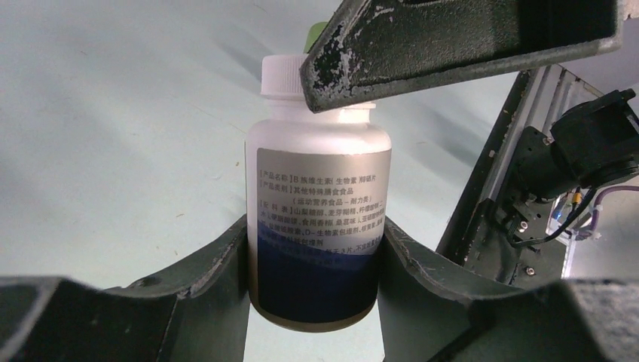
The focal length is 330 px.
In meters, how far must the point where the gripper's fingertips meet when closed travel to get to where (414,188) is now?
0.28

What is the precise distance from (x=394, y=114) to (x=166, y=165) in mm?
298

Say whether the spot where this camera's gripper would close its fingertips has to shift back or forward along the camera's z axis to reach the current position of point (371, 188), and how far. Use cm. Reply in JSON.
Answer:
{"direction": "back", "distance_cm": 4.2}

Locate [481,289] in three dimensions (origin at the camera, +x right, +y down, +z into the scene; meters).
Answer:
(0.033, 0.023, 0.067)

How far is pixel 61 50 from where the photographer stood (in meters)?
0.37

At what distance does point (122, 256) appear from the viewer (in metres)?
0.29

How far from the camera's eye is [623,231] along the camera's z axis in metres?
0.46

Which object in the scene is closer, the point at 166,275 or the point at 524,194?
the point at 166,275

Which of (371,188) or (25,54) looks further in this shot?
(25,54)

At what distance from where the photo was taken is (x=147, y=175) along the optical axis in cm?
32.9

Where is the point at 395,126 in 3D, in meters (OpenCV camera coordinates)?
(0.100, -0.075, 0.442)

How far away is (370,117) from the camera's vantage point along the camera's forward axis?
439 mm

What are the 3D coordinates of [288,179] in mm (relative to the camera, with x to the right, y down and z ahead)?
(-10, 0, 101)

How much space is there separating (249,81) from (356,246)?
1.170ft

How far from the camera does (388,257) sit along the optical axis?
115 millimetres

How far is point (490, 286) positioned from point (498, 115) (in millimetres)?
518

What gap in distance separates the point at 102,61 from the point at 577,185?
22.87 inches

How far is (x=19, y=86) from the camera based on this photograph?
33.6 centimetres

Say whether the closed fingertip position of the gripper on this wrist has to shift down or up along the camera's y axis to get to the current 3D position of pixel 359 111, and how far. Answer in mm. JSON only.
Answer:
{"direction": "up", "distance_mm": 42}

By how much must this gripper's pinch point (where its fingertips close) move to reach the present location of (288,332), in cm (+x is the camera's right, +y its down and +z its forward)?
(-2.9, 12.1, 14.9)

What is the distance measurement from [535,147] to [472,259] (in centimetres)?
22.0

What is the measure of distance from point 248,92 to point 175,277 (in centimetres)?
35.8

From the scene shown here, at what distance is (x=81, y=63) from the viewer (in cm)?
36.5

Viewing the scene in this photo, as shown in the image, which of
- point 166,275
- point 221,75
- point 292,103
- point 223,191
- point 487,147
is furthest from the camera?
point 487,147

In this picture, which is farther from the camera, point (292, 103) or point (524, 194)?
point (524, 194)

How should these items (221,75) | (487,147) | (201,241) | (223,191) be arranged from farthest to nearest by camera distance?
(487,147)
(221,75)
(223,191)
(201,241)

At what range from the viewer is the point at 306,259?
0.10 metres
